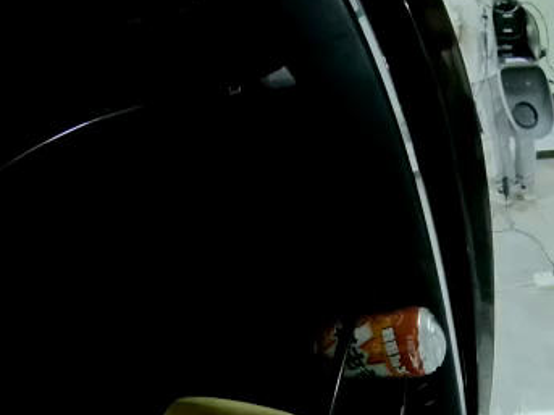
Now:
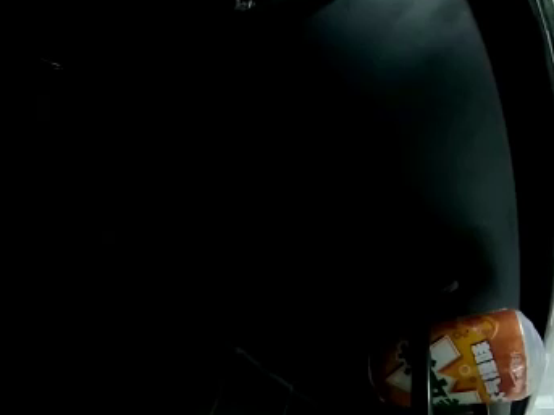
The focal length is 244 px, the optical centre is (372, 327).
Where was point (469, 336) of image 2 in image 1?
[382, 323]
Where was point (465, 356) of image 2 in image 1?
[377, 336]
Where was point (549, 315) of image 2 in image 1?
[475, 322]
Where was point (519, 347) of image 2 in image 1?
[414, 333]
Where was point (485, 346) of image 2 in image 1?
[390, 330]
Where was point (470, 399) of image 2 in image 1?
[383, 371]
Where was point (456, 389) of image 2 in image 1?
[370, 362]
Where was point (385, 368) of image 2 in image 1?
[323, 343]
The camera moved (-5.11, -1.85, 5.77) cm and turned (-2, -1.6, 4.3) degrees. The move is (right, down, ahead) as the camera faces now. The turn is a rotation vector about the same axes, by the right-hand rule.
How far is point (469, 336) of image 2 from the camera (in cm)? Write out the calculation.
In image 1: (382, 323)
Lens distortion: small
With the camera's turn undone = (382, 323) rotated by (2, 1.6, -4.3) degrees = (388, 313)
Shift in x = 388 - 469 = -81 px
Pixels from centre = 388 - 372 = 16 px
Depth = (focal length * move right - pixels from centre * move ahead) / shift = (244 * (-5.11) - 16 * 5.77) / (-81) = (-1246.84 - 92.32) / (-81) = -1339.16 / (-81) = 16.5 cm
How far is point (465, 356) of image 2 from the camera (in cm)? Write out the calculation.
In image 1: (377, 336)
Lens distortion: small
With the camera's turn undone = (377, 336) rotated by (2, 1.6, -4.3) degrees = (384, 327)
Shift in x = 384 - 465 = -81 px
Pixels from centre = 384 - 372 = 12 px
Depth = (focal length * move right - pixels from centre * move ahead) / shift = (244 * (-5.11) - 12 * 5.77) / (-81) = (-1246.84 - 69.24) / (-81) = -1316.08 / (-81) = 16.2 cm
